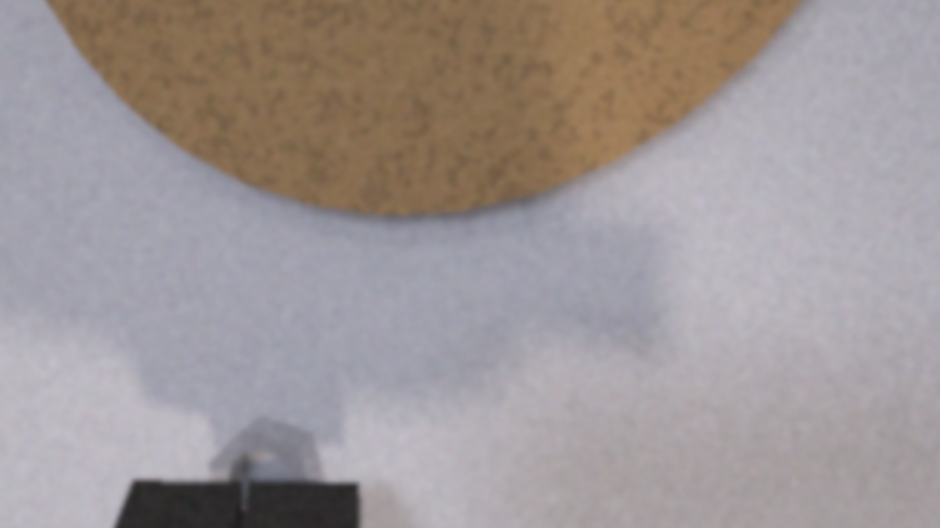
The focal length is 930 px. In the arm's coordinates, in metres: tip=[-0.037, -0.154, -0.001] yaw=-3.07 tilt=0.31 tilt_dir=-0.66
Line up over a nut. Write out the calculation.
Nut: pixel (274, 440)
Going straight down, the gripper lands at: (286, 472)
Gap right in the image ~ 0.001 m
Gap up in the image ~ 0.007 m
Image right, in the arm's axes = (cos(yaw), sin(yaw)) = (cos(-3.07), sin(-3.07)) = (-0.997, -0.072)
Image up, in the arm's axes = (-sin(yaw), cos(yaw)) = (0.072, -0.997)
Move = gap right * image right + gap up * image up = 0.001 * (-0.997, -0.072) + 0.007 * (0.072, -0.997) = (0.000, -0.007) m
Target = tip + move = (-0.037, -0.154) + (0.000, -0.007) = (-0.037, -0.161) m
Distance to move = sqrt(0.000**2 + (-0.007)**2) = 0.007 m
Lined up to begin with (within 0.02 m)? 0.007 < 0.02, so yes
